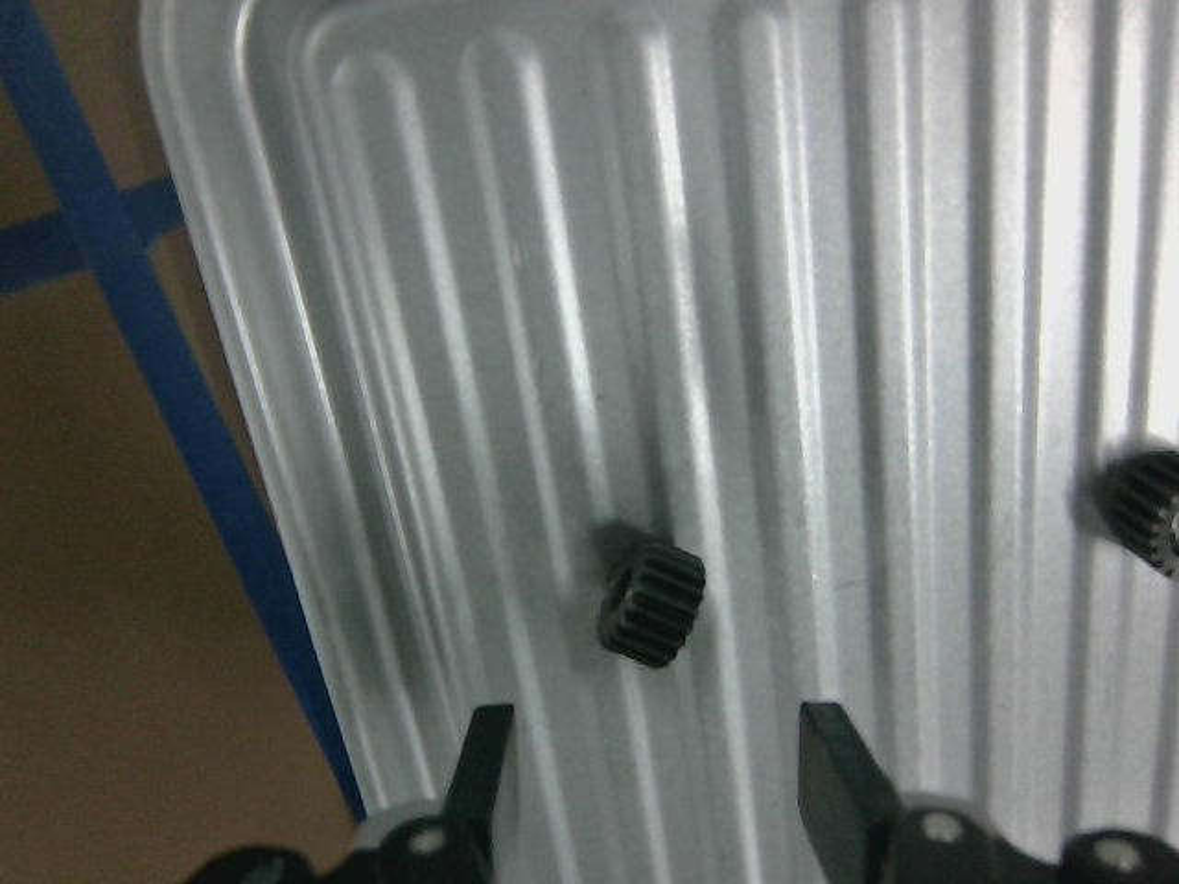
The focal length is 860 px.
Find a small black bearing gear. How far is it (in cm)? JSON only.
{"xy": [656, 588], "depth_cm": 15.3}
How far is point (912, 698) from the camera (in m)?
0.179
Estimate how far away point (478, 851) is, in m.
0.110
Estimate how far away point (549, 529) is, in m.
0.163
